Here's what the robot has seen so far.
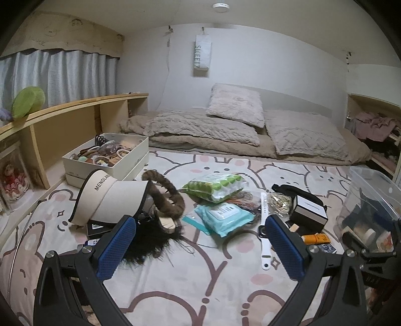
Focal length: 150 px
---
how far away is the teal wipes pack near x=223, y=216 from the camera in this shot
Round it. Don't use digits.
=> Thirty-five centimetres
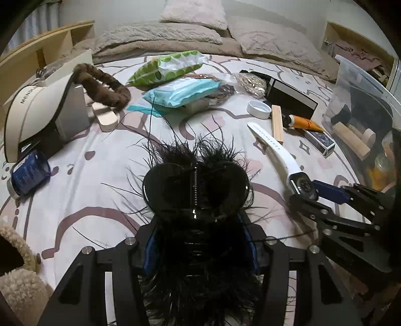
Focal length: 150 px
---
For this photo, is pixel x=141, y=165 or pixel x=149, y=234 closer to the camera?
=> Pixel x=149, y=234
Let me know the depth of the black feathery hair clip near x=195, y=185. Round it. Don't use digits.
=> Nine centimetres
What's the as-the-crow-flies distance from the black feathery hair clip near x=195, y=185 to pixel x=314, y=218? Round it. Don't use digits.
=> Twelve centimetres
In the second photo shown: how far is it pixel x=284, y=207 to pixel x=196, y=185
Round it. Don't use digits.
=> Thirteen centimetres
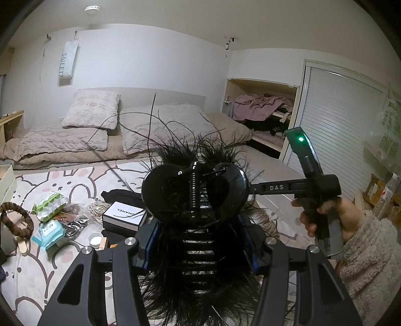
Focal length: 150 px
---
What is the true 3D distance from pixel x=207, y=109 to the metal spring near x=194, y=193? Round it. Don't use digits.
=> One hundred fifty-three centimetres
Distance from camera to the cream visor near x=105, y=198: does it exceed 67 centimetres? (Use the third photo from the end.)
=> No
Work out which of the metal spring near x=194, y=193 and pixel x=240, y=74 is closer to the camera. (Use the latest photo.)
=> The metal spring near x=194, y=193
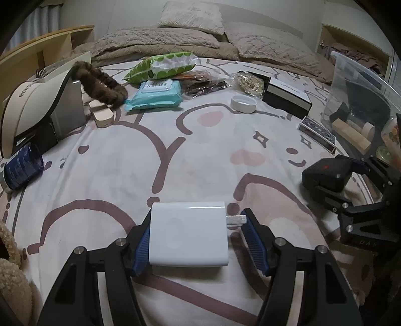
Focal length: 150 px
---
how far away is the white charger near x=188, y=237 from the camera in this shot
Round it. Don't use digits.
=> Nine centimetres
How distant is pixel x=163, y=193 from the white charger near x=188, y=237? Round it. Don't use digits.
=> Seven centimetres
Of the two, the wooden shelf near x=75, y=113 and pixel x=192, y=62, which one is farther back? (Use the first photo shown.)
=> Pixel x=192, y=62
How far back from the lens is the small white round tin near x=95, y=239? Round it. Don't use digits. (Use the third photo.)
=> Thirty-three centimetres
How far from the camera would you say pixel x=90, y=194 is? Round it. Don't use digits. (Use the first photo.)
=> Twenty-eight centimetres
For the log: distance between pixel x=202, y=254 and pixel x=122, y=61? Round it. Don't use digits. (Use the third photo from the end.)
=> Seventy-two centimetres
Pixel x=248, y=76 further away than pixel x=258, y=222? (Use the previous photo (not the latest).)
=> Yes
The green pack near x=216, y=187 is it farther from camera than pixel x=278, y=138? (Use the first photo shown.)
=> No
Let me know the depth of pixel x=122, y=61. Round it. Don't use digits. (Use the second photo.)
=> Forty-seven centimetres
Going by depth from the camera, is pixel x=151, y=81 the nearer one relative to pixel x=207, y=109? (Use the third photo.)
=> Yes
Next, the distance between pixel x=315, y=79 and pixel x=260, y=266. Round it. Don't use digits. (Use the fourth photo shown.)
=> One hundred two centimetres
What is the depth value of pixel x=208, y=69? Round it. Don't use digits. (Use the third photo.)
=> One hundred twenty-four centimetres
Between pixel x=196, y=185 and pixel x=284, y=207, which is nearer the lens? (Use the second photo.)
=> Pixel x=196, y=185
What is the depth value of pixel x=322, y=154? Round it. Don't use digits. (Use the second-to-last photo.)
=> Seventy-nine centimetres
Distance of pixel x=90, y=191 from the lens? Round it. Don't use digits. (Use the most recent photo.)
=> Fourteen centimetres
